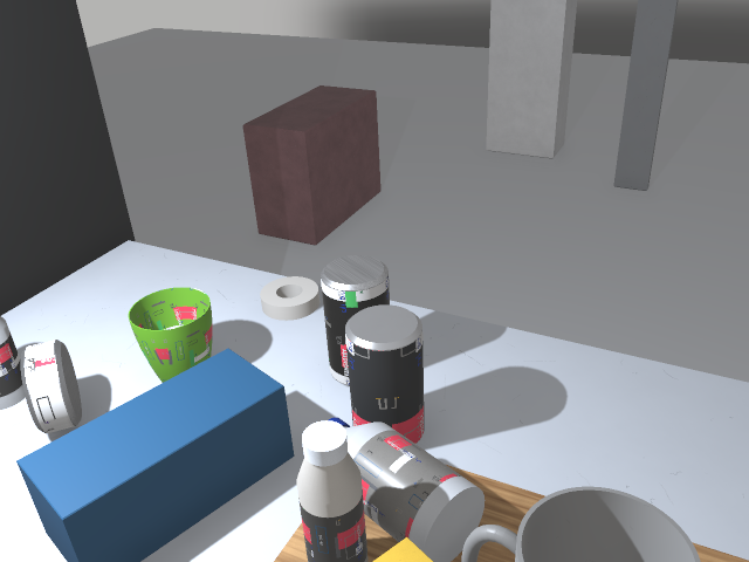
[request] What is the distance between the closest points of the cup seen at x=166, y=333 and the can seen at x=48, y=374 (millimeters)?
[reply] 64mm
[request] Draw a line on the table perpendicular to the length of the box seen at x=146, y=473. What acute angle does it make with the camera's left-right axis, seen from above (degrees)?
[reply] 47°
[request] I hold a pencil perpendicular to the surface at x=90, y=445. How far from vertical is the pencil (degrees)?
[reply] 0°
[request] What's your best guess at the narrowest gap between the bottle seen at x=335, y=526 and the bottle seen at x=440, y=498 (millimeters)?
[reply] 11mm
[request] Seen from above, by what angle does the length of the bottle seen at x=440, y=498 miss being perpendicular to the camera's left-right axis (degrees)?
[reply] 41°
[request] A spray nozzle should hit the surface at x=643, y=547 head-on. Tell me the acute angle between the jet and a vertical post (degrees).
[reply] 90°
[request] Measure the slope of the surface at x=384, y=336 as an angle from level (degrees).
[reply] 1°
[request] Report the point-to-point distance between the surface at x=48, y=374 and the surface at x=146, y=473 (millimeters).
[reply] 182mm
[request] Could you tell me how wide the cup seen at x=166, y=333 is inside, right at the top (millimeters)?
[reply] 79mm
